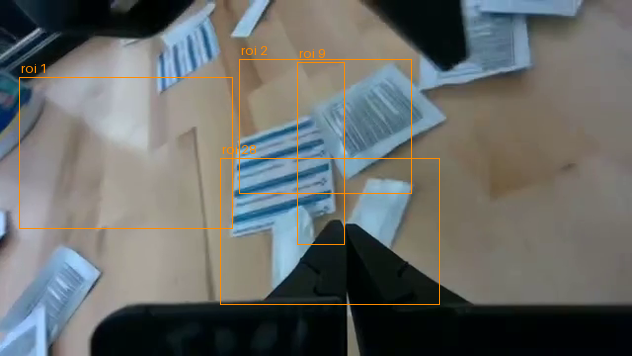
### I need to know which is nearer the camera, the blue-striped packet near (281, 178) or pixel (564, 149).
pixel (564, 149)

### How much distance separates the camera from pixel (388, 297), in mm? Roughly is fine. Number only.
62

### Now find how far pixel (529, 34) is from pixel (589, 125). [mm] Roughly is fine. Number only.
56

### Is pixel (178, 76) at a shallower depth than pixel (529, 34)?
no

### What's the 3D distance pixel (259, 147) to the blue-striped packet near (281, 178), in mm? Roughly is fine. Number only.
30

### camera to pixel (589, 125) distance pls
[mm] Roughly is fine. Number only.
123

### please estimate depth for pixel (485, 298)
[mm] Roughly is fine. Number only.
110

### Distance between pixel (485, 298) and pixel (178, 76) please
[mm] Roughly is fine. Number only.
266

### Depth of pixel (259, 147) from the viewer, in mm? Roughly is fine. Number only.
188

